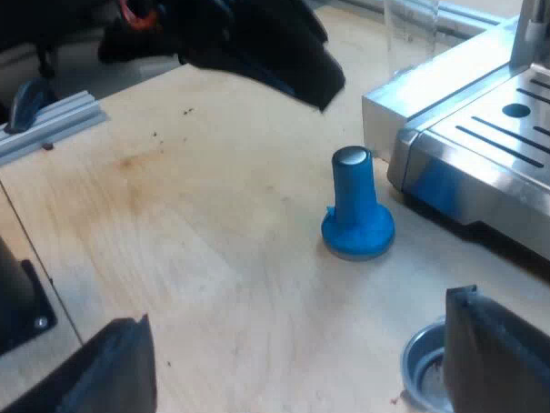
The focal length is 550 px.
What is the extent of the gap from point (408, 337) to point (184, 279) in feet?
0.516

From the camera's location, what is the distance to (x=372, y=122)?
1.444ft

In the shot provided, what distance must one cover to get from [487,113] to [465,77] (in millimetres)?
64

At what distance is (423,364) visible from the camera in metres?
0.280

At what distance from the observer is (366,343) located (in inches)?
12.69

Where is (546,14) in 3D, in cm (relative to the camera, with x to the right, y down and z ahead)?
(18.8, -13.3, 38.6)

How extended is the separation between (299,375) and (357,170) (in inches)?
5.00

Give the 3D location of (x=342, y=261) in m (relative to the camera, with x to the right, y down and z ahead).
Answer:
(0.046, 0.037, 0.375)

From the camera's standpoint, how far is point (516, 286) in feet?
1.104

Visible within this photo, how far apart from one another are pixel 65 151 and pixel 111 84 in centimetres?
104.5

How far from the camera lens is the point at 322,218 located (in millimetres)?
412

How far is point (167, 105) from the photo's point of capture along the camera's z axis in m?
0.586

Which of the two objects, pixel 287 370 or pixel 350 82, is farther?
pixel 350 82

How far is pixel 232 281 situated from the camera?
377 mm

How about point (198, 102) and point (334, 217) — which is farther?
point (198, 102)

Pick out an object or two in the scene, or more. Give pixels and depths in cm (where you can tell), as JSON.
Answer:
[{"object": "aluminium rail", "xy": [43, 125], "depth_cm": 55.8}, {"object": "clear measuring glass", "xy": [412, 23]}, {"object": "tamper", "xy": [356, 213], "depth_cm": 36.0}, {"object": "machine", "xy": [498, 145], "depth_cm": 35.2}]

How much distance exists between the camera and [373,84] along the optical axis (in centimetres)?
55.4
